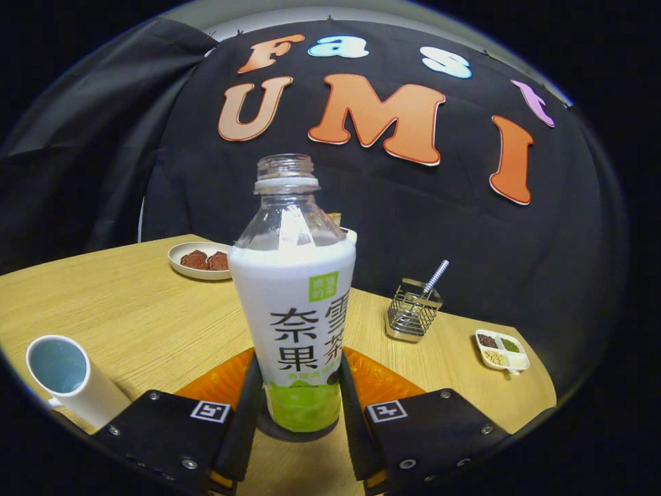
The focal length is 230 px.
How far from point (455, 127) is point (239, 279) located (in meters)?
0.645

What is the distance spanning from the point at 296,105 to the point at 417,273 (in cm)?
64.6

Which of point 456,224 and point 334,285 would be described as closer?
point 334,285

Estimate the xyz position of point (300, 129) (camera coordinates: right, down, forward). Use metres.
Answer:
(-0.073, -0.390, 0.561)

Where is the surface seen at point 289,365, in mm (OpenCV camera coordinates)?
(-18, 63, 91)

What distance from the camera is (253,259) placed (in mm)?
77

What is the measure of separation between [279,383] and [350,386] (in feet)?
0.125

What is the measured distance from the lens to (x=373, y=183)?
21.01 inches

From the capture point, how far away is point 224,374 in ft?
0.297

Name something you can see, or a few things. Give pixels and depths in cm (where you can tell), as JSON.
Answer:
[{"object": "orange coaster", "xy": [379, 382], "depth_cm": 9.1}, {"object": "uncapped clear plastic bottle", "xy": [295, 302]}]

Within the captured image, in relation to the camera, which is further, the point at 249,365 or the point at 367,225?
the point at 367,225

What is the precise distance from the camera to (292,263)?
76 millimetres

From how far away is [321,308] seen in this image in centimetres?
8.6

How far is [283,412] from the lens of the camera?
0.332ft

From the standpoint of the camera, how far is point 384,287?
57.3 centimetres

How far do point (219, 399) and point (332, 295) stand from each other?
75 mm

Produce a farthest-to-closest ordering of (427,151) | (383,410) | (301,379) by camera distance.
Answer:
(427,151) → (301,379) → (383,410)

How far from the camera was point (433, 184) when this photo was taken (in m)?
0.493
